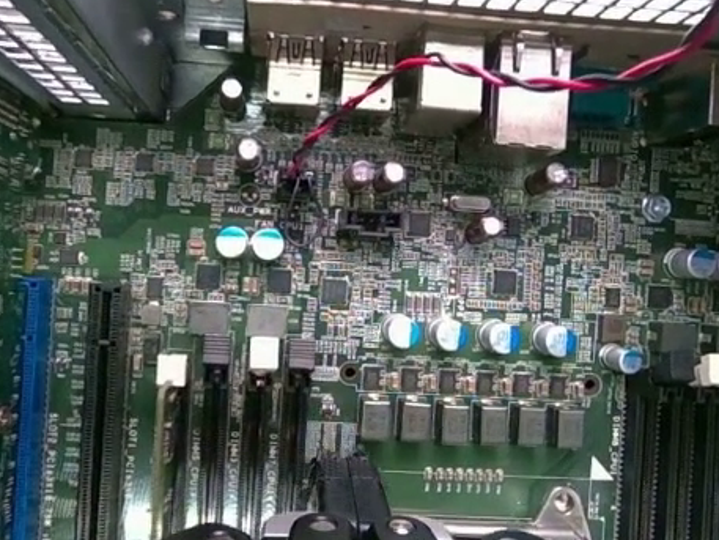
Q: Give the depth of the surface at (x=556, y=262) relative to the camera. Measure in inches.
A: It's 6.9 in away.
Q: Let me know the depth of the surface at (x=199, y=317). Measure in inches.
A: I'd estimate 6.1 in.
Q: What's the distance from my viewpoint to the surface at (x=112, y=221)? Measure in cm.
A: Roughly 15.7 cm.
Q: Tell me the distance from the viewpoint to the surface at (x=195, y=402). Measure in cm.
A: Close to 15.8 cm.
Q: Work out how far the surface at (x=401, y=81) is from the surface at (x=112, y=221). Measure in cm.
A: Straight line: 8.2 cm.
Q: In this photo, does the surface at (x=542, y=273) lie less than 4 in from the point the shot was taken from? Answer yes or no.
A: No
